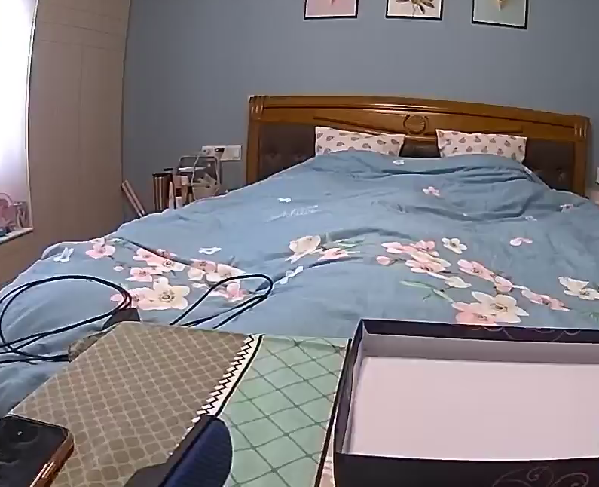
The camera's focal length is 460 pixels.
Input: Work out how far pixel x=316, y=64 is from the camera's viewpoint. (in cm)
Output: Approx. 242 cm.
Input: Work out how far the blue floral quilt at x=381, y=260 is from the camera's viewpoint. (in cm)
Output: Approx. 79 cm.
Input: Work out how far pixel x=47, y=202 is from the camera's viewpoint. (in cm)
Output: Approx. 227 cm.
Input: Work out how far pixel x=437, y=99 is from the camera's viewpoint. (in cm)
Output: Approx. 228 cm.
